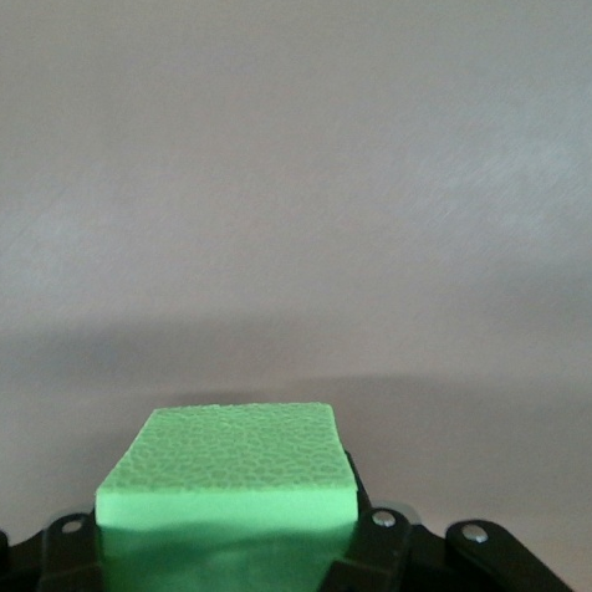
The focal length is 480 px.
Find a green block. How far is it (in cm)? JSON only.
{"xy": [226, 498], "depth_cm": 10.4}
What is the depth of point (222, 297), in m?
0.230
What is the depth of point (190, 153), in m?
0.227
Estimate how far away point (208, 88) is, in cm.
22.4
